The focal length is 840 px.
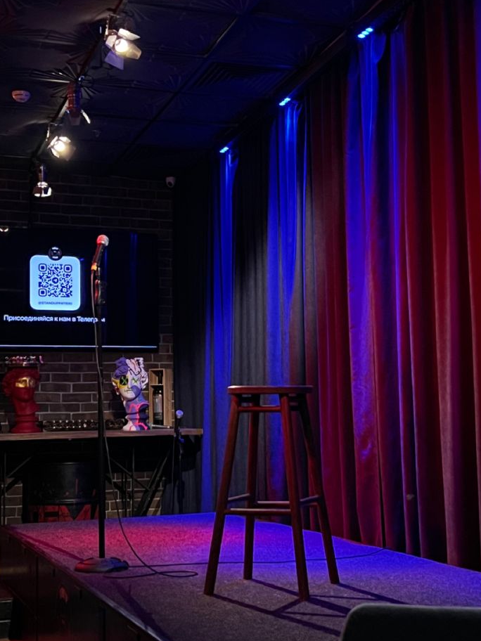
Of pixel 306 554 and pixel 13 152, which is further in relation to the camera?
pixel 13 152

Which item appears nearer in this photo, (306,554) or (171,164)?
(306,554)

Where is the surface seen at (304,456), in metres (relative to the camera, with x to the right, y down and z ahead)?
(0.35, 0.73, 4.55)

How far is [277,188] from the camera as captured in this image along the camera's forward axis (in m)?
4.93

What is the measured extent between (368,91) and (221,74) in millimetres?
904

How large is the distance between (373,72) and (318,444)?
1.87 meters

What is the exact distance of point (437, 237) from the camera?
3.42m

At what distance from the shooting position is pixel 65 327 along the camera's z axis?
19.6 ft

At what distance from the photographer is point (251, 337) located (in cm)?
517

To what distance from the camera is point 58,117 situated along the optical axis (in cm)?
505

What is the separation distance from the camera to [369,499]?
12.7ft

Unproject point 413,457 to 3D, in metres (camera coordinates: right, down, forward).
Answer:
(0.73, 0.58, 3.59)

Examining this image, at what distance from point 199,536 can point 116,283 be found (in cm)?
260

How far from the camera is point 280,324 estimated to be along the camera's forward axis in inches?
189

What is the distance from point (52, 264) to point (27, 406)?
1065 millimetres

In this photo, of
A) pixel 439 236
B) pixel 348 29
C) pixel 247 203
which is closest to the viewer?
pixel 439 236

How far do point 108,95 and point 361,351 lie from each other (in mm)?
2065

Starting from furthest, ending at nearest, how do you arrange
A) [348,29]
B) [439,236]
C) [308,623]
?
[348,29] → [439,236] → [308,623]

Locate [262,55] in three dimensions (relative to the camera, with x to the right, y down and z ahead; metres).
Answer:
(0.11, -1.35, 4.28)

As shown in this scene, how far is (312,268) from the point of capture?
4487 millimetres

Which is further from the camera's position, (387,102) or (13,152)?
(13,152)

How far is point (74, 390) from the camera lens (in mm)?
6023

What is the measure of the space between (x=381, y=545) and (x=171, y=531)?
3.49ft
